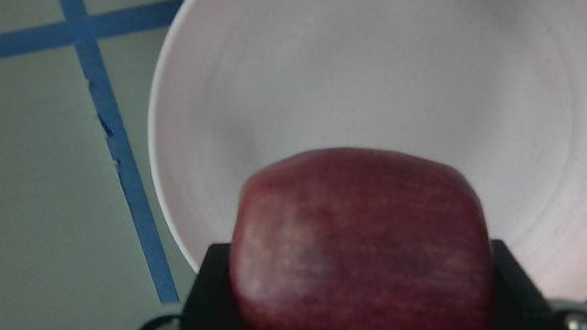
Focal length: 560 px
Operator: The distance from the gripper fingertips to the plate at (437, 17) is what?
[A] 16.8 cm
[B] 10.6 cm
[C] 26.8 cm
Robot: B
Operator: camera to the dark red apple at (360, 257) distance pls
[A] 21.1 cm
[B] 36.7 cm
[C] 12.1 cm
[D] 7.0 cm
Robot: C
